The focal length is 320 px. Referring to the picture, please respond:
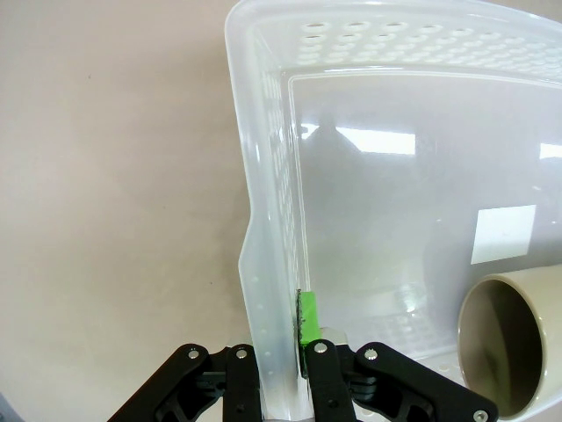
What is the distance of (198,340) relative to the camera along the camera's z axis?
0.203m

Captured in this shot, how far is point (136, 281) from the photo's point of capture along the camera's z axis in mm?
191

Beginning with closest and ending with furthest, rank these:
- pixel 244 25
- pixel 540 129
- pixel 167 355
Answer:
1. pixel 244 25
2. pixel 540 129
3. pixel 167 355

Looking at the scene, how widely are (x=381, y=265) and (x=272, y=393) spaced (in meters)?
0.105

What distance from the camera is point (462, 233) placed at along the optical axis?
17.1cm

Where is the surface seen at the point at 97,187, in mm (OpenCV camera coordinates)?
(-112, -17, 171)

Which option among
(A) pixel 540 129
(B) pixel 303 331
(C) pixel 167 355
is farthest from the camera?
(C) pixel 167 355

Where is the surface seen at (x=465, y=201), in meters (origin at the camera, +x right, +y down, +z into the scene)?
(0.109, -0.008, 0.165)

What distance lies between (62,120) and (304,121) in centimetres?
14.7

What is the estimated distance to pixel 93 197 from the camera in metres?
0.174

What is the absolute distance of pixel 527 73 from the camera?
126mm

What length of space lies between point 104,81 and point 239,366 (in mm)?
161

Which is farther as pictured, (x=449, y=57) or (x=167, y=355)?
(x=167, y=355)

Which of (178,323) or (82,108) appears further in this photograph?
(178,323)

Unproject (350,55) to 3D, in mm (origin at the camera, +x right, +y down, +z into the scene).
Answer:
(30, -69, 124)

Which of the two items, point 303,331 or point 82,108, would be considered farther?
point 82,108

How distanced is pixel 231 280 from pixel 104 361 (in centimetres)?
15.1

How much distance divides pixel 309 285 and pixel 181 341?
0.329 feet

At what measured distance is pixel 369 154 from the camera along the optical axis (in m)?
0.160

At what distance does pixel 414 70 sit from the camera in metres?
0.142

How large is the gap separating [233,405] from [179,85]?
14.6 cm

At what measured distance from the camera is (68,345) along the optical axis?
221mm

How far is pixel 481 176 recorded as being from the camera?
0.160m
